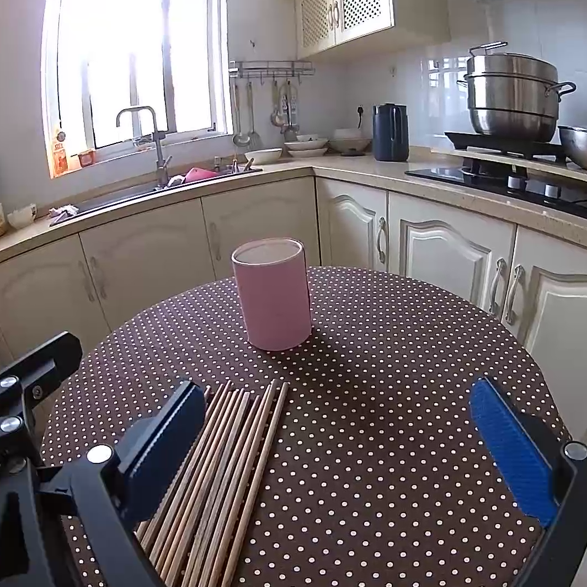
### Would cropping away the left half of this picture keep the tap in view?
no

### To centre the tap in a zoomed-in view, which direction should the view window pan, left or right?
left

